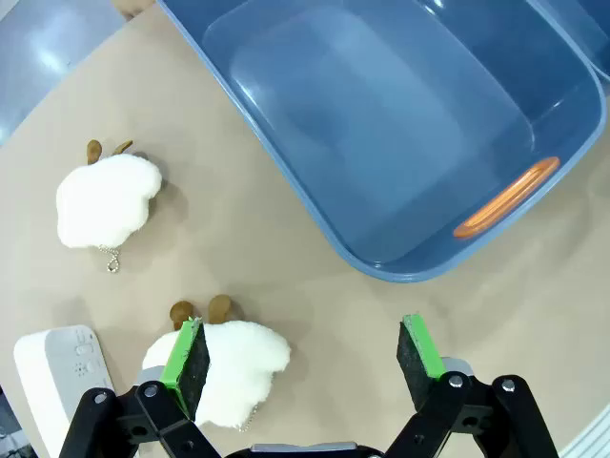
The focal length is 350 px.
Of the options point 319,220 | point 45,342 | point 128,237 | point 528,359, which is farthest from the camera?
point 128,237

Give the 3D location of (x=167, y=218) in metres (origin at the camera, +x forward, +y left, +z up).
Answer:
(0.260, 0.109, 0.013)

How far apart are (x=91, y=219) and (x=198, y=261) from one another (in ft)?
0.298

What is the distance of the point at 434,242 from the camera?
0.203m

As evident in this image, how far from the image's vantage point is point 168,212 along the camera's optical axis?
0.260 metres

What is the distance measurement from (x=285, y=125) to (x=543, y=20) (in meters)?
0.203

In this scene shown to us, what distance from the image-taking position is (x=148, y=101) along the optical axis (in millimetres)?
275

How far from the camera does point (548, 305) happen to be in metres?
0.220

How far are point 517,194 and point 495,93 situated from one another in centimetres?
12.2

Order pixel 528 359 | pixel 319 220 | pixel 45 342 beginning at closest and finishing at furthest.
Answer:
pixel 319 220
pixel 45 342
pixel 528 359

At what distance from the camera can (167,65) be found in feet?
0.910

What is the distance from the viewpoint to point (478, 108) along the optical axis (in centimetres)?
23.8

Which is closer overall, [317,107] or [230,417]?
[230,417]

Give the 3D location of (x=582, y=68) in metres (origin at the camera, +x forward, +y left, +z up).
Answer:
(0.147, -0.175, 0.104)

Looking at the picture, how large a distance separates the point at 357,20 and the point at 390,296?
0.755 feet

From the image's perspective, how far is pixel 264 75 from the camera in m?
0.258

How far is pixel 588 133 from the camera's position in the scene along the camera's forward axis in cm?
14.4

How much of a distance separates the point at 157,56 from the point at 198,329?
0.903ft

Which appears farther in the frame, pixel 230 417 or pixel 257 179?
pixel 257 179

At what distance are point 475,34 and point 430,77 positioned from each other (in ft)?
0.183

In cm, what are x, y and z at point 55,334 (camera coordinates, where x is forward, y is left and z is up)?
(20.4, 18.7, -7.5)

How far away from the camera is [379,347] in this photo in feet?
0.762

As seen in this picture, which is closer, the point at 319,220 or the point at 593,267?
the point at 319,220
